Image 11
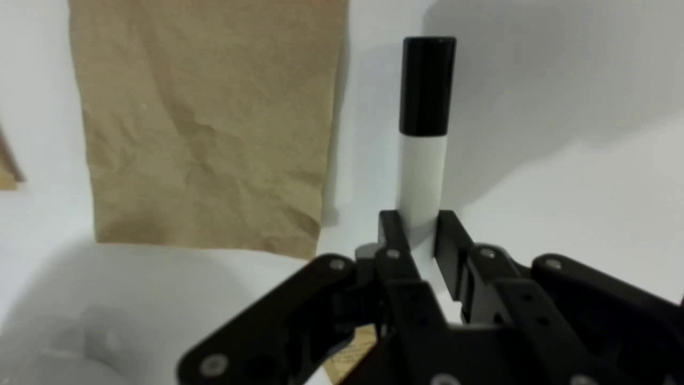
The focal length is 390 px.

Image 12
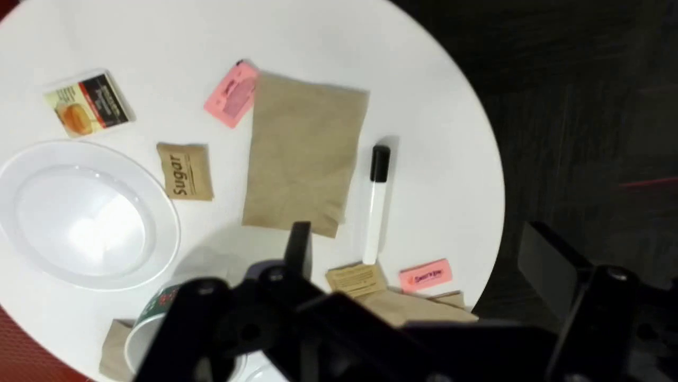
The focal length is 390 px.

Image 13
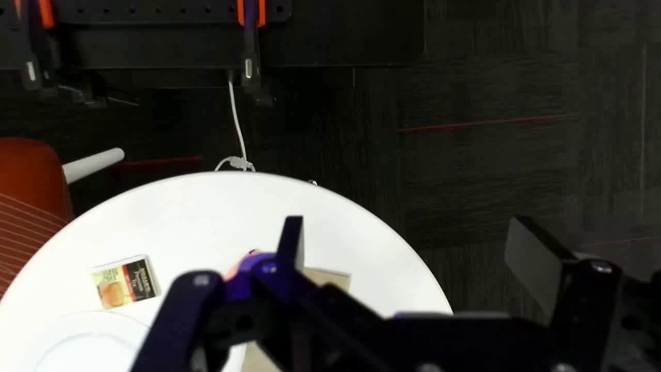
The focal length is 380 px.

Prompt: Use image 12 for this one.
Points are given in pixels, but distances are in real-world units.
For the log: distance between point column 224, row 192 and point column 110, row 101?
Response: Roughly 13.2cm.

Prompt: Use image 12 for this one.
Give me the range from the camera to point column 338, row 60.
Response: Roughly 35.7cm.

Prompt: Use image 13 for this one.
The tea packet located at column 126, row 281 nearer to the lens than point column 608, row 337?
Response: No.

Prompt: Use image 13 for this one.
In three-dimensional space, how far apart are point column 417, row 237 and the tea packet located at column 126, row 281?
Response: Roughly 94.0cm.

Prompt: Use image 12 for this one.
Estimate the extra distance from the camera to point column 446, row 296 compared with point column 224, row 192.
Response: Roughly 8.3cm.

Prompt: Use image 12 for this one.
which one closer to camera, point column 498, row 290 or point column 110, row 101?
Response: Point column 110, row 101.

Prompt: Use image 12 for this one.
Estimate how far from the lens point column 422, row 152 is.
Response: Roughly 40.6cm.

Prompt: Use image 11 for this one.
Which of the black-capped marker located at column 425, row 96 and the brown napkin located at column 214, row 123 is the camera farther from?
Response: The brown napkin.

